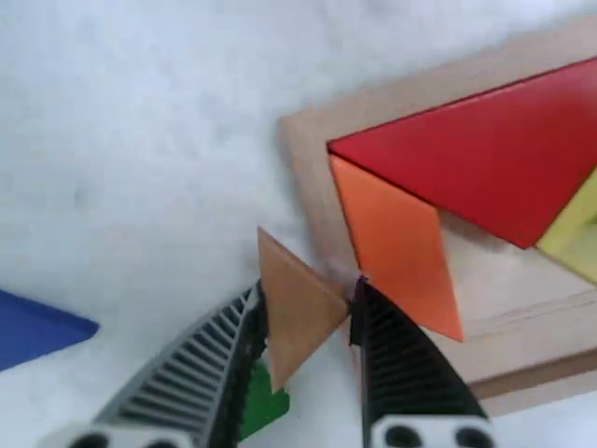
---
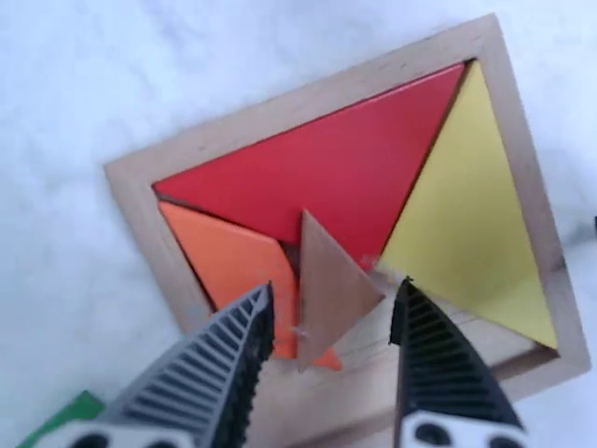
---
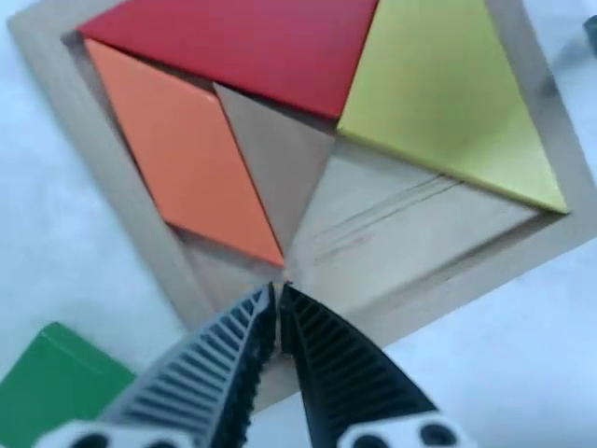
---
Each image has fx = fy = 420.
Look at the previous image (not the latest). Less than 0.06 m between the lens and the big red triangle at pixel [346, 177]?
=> no
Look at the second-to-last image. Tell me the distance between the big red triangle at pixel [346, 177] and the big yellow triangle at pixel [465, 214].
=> ~0.039 m
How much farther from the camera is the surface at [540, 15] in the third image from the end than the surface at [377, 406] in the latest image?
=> 0.028 m
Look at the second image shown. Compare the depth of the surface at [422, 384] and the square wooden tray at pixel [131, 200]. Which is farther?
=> the square wooden tray at pixel [131, 200]
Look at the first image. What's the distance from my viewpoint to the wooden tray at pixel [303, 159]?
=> ~0.119 m
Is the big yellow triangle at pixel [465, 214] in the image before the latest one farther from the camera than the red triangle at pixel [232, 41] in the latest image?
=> yes
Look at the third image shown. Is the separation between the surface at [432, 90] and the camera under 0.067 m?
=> no
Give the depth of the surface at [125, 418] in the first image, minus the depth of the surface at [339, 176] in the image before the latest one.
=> -0.046 m
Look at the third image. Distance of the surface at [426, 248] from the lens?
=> ~0.125 m
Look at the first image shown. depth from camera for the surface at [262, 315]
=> ~0.112 m
